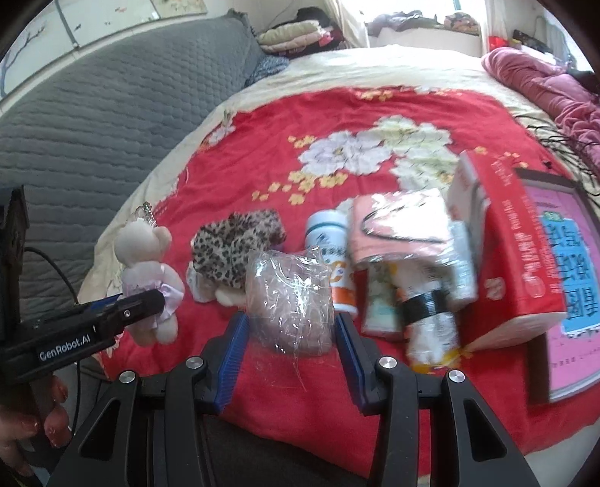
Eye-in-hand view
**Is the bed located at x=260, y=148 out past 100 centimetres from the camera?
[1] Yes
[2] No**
2

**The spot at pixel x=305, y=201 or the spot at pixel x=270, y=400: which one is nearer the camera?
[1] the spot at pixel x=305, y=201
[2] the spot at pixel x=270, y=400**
2

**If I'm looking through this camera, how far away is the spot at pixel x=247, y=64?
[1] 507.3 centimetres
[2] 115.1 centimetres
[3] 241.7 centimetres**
2

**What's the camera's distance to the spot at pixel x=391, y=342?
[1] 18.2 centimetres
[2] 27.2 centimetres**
1

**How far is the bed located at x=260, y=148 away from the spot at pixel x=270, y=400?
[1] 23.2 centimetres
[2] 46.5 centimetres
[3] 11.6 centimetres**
2

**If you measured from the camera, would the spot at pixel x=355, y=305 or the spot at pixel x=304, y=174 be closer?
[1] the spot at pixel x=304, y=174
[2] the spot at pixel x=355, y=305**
2

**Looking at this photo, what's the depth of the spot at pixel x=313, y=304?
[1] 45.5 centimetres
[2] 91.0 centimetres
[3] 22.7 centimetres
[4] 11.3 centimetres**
4

